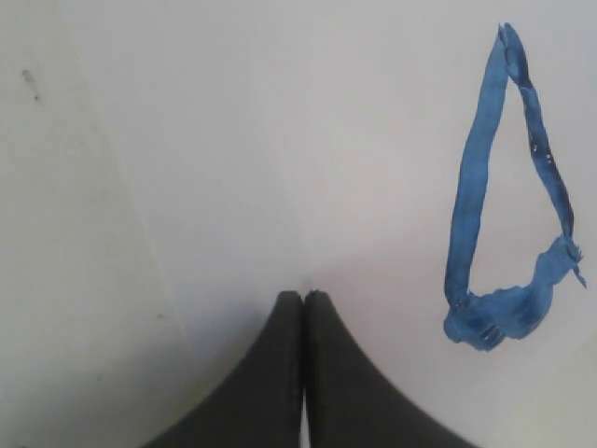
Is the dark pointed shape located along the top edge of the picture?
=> No, it is at the bottom edge.
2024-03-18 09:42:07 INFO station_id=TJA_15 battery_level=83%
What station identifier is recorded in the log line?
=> TJA_15
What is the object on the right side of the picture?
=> It is a roughly triangular outline made of crinkled blue strips that resemble tape.
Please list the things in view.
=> A blue triangular outline, a pale surface, and dark gripper fingers.
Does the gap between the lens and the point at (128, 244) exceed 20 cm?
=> No
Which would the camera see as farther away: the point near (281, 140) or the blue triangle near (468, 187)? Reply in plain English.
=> The blue triangle is more distant.
